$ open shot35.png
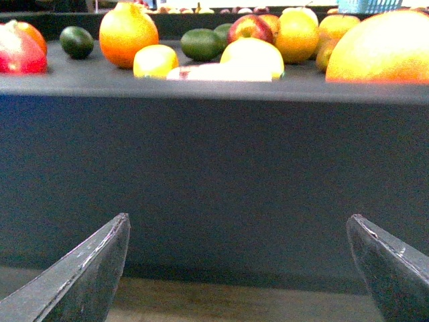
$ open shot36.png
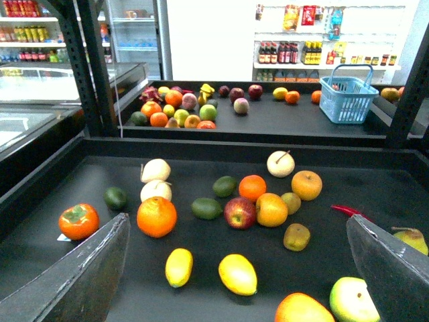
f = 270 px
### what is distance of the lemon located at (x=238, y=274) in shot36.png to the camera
From the lens, the lemon located at (x=238, y=274) in shot36.png is about 0.533 m away.

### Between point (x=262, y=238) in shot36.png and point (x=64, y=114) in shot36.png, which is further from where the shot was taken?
Given point (x=64, y=114) in shot36.png and point (x=262, y=238) in shot36.png, the farther one from the lens is point (x=64, y=114) in shot36.png.

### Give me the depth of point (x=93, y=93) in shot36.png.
Relative to the camera, point (x=93, y=93) in shot36.png sits at a depth of 0.959 m.

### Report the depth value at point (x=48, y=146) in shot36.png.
The picture puts point (x=48, y=146) in shot36.png at a depth of 0.927 m.

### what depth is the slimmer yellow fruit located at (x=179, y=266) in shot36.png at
The camera is separated from the slimmer yellow fruit located at (x=179, y=266) in shot36.png by 0.550 m.

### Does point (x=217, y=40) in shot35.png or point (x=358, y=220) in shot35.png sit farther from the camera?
Of point (x=217, y=40) in shot35.png and point (x=358, y=220) in shot35.png, the more distant from the viewpoint is point (x=217, y=40) in shot35.png.

